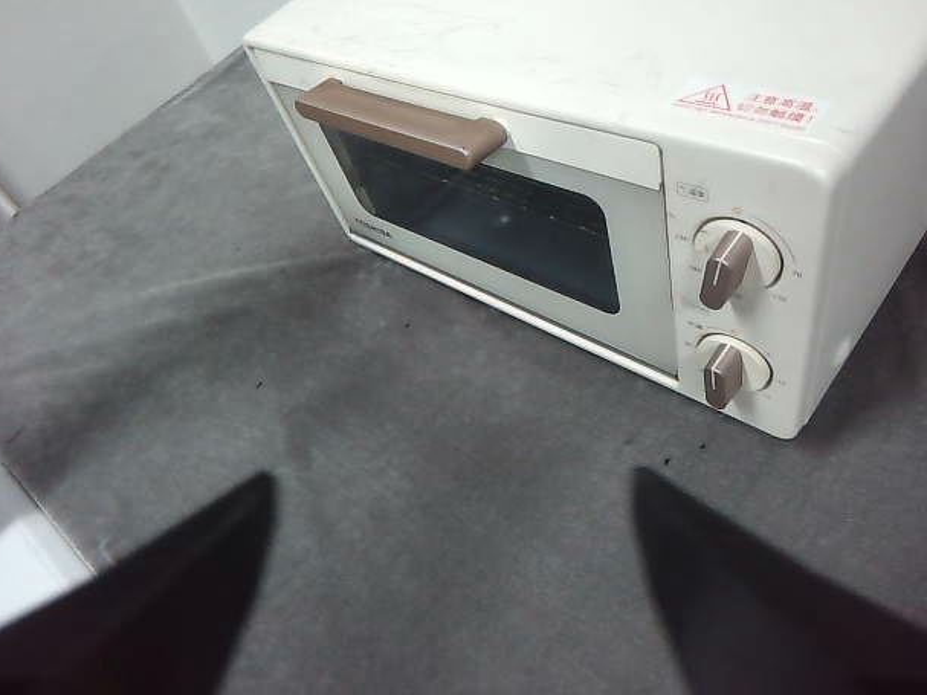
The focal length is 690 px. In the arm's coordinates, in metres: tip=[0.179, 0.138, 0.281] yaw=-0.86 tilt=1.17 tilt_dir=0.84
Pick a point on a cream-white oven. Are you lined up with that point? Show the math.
Cream-white oven: at (521, 141)
Spot straight below the gripper: below the picture
Error right in the picture ≈ 0.013 m
Error up in the picture ≈ 0.222 m
Picture right, in the arm's axes = (cos(yaw), sin(yaw)) = (cos(-0.86), sin(-0.86)) = (0.652, -0.758)
Picture up, in the arm's axes = (-sin(yaw), cos(yaw)) = (0.758, 0.652)
Move = error right · picture right + error up · picture up = 0.013 · (0.652, -0.758) + 0.222 · (0.758, 0.652) = (0.177, 0.135) m
Target = tip + move = (0.179, 0.138) + (0.177, 0.135) = (0.356, 0.273) m
Length of the move = √(0.177² + 0.135²) = 0.223 m
Lined up (within 0.02 m)? 0.223 ≥ 0.02, so no
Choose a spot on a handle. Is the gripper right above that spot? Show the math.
Handle: at (446, 138)
Spot straight below the gripper: below the picture
Error right in the picture ≈ -0.020 m
Error up in the picture ≈ 0.225 m
Picture right, in the arm's axes = (cos(yaw), sin(yaw)) = (cos(-0.86), sin(-0.86)) = (0.652, -0.758)
Picture up, in the arm's axes = (-sin(yaw), cos(yaw)) = (0.758, 0.652)
Move = error right · picture right + error up · picture up = -0.020 · (0.652, -0.758) + 0.225 · (0.758, 0.652) = (0.158, 0.162) m
Target = tip + move = (0.179, 0.138) + (0.158, 0.162) = (0.337, 0.300) m
Length of the move = √(0.158² + 0.162²) = 0.226 m
Lined up (within 0.02 m)? 0.226 ≥ 0.02, so no
